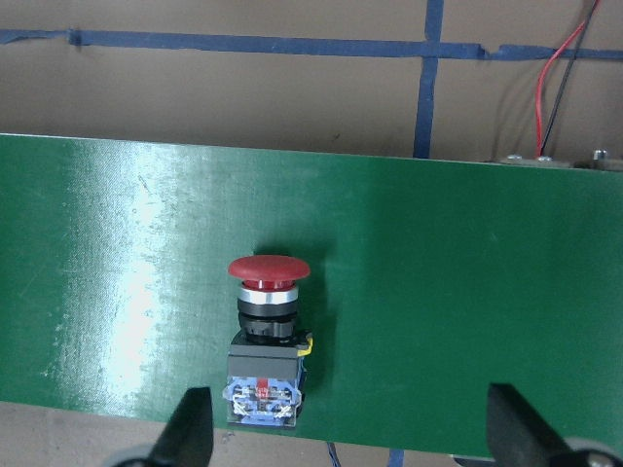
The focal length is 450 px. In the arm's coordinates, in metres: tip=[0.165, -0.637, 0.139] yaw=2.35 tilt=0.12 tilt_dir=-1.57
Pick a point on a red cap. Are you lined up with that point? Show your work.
Red cap: pixel (260, 271)
Where the gripper would land: (349, 339)
Gap right in the image ≈ -0.041 m
Gap up in the image ≈ 0.039 m
Image right, in the arm's axes = (cos(yaw), sin(yaw)) = (cos(2.35), sin(2.35)) = (-0.703, 0.711)
Image up, in the arm's axes = (-sin(yaw), cos(yaw)) = (-0.711, -0.703)
Move = gap right × image right + gap up × image up = -0.041 × (-0.703, 0.711) + 0.039 × (-0.711, -0.703) = (0.001, -0.057) m
Target = tip + move = (0.165, -0.637) + (0.001, -0.057) = (0.166, -0.694) m
Distance to move = √(0.001² + (-0.057)²) = 0.057 m
Lined up (within 0.02 m)? 0.057 ≥ 0.02, so no
